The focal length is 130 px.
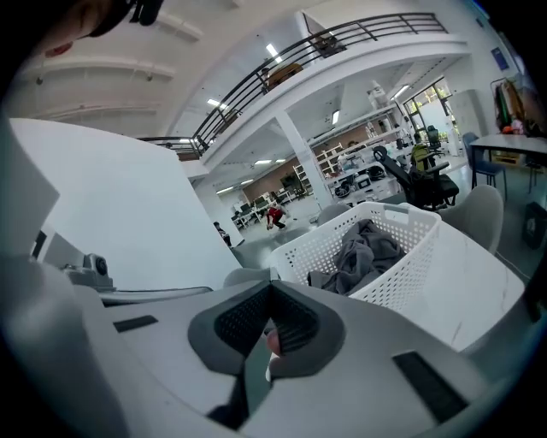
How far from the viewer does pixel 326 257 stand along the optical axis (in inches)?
16.03

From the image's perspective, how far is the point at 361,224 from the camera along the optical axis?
0.36 meters

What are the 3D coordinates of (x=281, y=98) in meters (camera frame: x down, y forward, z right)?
(-2.320, 1.991, 0.163)

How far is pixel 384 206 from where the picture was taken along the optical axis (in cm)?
30.0

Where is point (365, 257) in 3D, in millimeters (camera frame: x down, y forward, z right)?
(83, 230, 191)

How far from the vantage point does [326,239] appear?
1.322 ft

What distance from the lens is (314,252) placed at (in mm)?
408

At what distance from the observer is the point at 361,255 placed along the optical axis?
0.756 ft

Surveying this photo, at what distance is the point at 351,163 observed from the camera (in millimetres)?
2122

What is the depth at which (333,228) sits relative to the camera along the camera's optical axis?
400 millimetres

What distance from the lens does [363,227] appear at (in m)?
0.36
